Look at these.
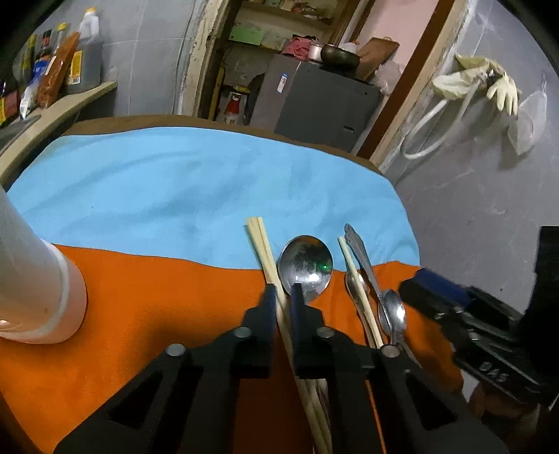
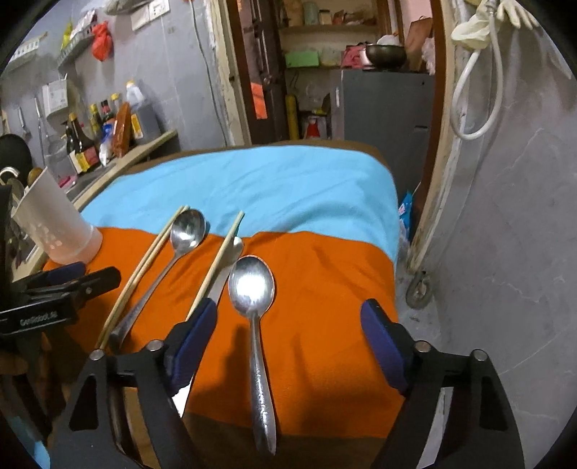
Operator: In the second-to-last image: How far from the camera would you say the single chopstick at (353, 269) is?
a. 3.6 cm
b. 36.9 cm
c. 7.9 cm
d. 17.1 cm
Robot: d
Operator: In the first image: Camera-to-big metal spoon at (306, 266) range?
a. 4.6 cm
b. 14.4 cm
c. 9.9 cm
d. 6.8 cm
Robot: b
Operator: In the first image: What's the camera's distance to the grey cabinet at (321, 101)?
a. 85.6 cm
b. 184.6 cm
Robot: a
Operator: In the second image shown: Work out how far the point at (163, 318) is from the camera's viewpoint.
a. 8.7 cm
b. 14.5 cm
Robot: b
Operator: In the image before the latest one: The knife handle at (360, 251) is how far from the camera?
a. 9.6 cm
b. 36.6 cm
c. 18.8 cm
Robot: c
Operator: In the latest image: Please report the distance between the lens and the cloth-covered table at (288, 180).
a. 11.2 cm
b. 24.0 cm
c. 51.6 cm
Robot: b
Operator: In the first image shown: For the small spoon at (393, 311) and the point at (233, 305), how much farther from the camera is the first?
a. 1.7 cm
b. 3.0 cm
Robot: b
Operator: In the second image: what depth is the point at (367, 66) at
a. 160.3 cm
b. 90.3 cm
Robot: b
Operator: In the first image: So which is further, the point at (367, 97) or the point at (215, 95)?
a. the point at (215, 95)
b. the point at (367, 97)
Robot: a
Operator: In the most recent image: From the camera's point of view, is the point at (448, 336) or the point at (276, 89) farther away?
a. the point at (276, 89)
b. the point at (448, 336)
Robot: a
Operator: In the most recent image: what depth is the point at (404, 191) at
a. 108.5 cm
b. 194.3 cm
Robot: a
